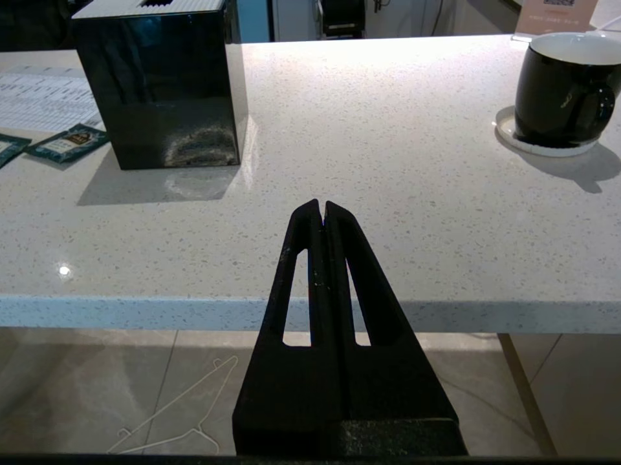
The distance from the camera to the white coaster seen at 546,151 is 43.9 cm.
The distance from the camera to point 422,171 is 43.1 cm.
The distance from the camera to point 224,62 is 34.3 cm.
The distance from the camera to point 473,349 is 121.6 cm.
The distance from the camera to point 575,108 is 39.9 cm.
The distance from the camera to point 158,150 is 39.8 cm.
